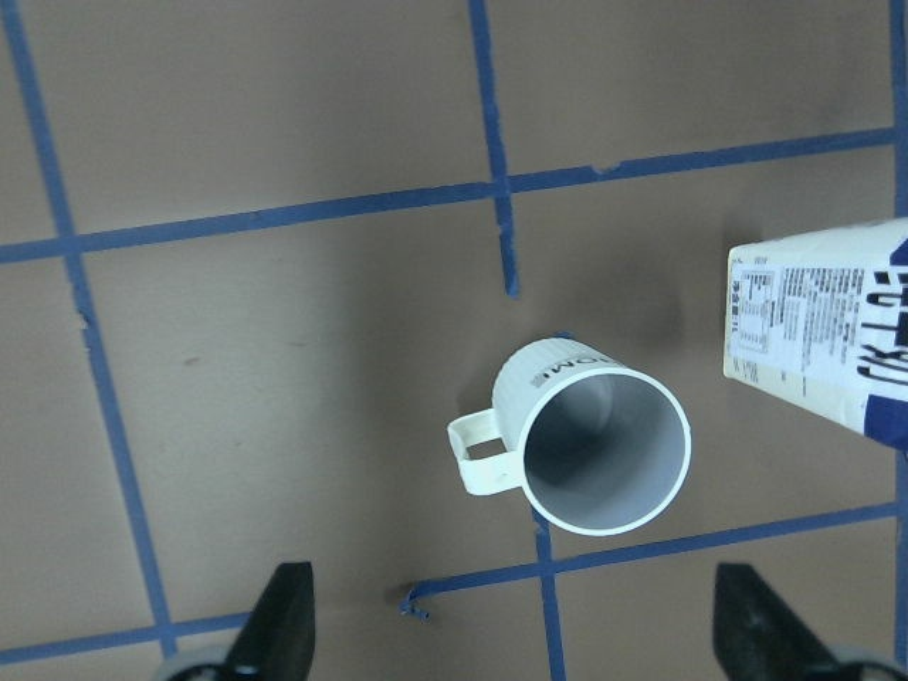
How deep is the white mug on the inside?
0.09 m

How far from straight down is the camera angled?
10°

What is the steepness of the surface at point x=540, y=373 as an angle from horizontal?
89°

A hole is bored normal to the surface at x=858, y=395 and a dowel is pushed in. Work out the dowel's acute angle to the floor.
3°

